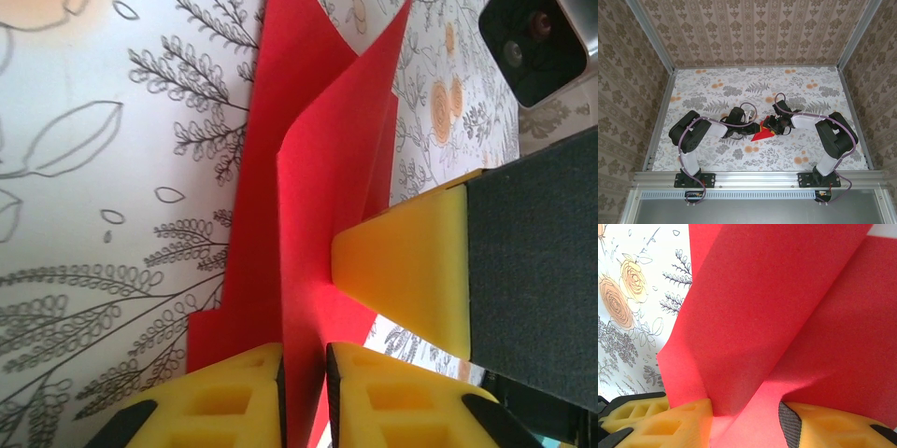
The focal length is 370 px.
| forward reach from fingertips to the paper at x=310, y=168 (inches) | 1 |
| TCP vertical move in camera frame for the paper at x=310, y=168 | up |
